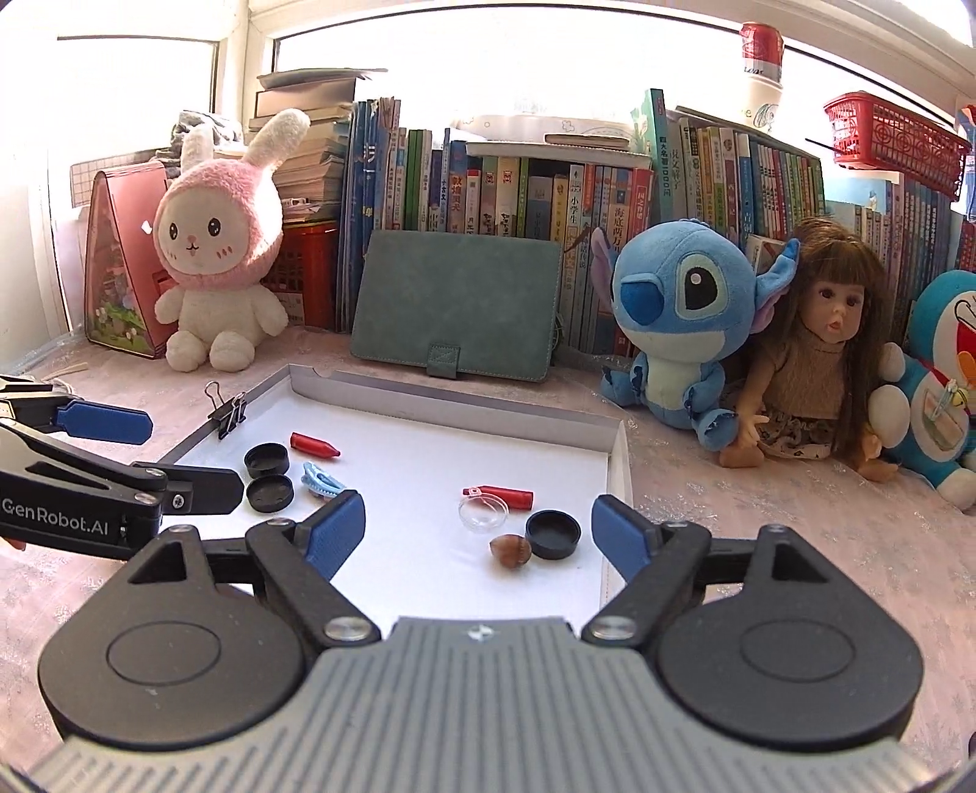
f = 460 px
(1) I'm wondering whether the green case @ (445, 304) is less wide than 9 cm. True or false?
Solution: false
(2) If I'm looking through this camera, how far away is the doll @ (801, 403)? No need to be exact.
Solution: approximately 36 cm
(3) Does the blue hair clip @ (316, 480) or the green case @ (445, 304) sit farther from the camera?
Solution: the green case
